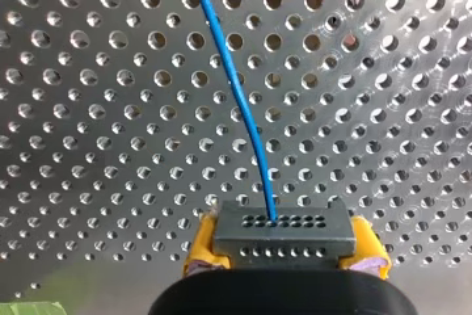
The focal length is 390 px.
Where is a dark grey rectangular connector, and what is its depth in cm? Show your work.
Location: (303, 240)
Endpoints: (214, 234), (353, 234)
Size in the image = 353 - 214 = 139 px
Actual size ≈ 4.0 cm
Depth = focal length * actual size / size in the image = 390 * 4.0 / 139 = 11.2 cm
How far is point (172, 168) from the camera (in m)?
0.25
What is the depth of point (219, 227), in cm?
11.7
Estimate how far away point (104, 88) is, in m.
0.22
